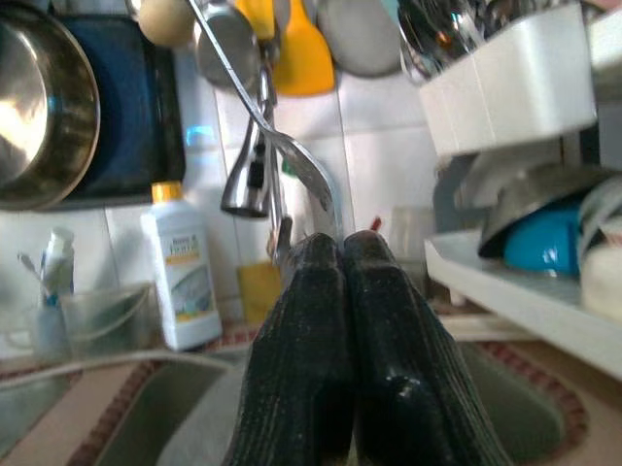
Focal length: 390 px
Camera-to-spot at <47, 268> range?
50.8 cm
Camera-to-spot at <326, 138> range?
61.8 cm
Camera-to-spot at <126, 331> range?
49.9 cm
